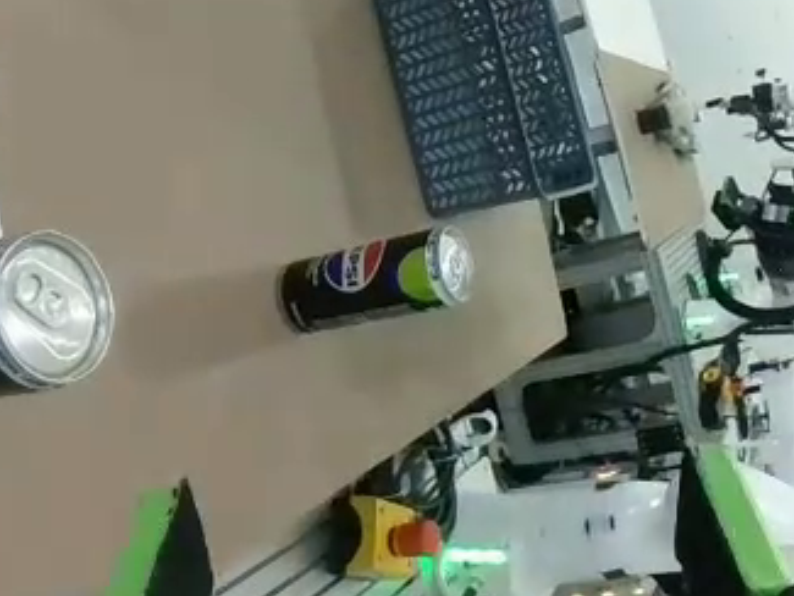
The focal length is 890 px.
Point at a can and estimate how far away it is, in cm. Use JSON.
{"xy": [421, 269], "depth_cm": 59.4}
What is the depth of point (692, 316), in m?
2.608
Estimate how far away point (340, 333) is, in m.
0.716
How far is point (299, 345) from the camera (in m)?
0.663
